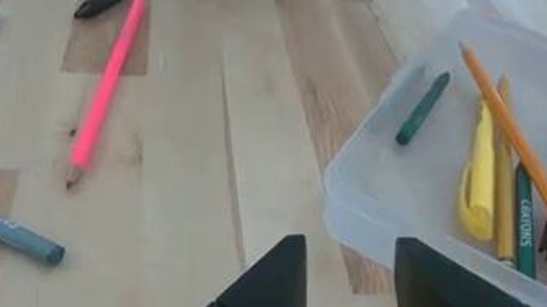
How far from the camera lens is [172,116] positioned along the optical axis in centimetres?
28.3

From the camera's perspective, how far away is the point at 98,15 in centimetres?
34.1

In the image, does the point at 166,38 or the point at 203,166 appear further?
the point at 166,38

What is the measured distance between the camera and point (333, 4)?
0.408 m

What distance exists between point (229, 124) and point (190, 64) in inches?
2.25

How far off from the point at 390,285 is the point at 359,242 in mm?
22

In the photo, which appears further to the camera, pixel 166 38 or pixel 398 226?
pixel 166 38

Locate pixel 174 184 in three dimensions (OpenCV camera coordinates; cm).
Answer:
(-4.6, 1.4, 24.9)

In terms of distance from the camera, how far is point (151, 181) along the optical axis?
0.247 m

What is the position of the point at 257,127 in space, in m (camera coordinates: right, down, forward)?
(-0.008, -0.014, 0.287)

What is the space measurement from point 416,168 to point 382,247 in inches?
2.94

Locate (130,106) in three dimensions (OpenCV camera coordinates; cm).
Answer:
(-7.5, -2.5, 28.3)

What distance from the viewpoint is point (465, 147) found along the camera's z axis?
0.300 metres

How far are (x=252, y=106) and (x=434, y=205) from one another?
113 millimetres

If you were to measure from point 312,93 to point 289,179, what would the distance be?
7.6 cm

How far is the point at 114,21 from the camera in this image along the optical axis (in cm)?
33.9

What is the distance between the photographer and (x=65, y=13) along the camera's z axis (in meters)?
0.338

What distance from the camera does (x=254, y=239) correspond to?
0.232 meters

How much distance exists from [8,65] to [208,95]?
0.352 feet

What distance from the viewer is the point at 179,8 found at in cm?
36.4

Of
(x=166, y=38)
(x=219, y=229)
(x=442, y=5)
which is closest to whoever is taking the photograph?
(x=219, y=229)

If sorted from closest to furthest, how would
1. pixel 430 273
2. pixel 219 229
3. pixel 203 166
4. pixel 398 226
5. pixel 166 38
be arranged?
pixel 430 273
pixel 398 226
pixel 219 229
pixel 203 166
pixel 166 38

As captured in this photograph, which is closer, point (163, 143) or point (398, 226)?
point (398, 226)
